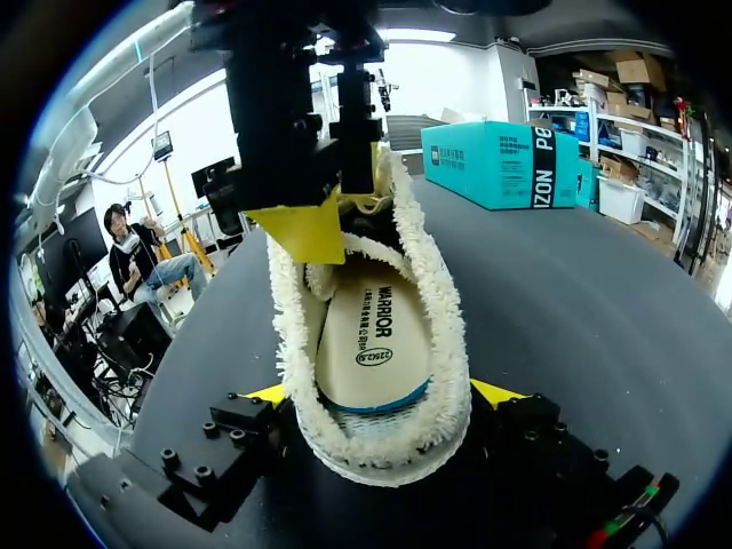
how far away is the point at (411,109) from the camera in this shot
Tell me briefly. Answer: 238.2 cm, roughly.
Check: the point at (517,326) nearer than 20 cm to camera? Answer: Yes.
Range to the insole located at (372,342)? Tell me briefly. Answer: Maybe 11.2 cm.
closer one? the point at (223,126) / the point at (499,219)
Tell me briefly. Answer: Going with the point at (499,219).
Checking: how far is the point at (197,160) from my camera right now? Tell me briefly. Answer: Looks like 218.6 cm.
